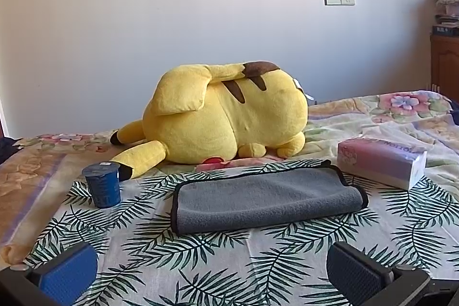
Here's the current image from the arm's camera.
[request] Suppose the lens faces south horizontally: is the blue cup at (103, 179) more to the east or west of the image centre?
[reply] East.
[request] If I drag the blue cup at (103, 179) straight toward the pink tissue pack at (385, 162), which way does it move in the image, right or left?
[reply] Right.
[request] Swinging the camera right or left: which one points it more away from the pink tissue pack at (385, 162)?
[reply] Left.
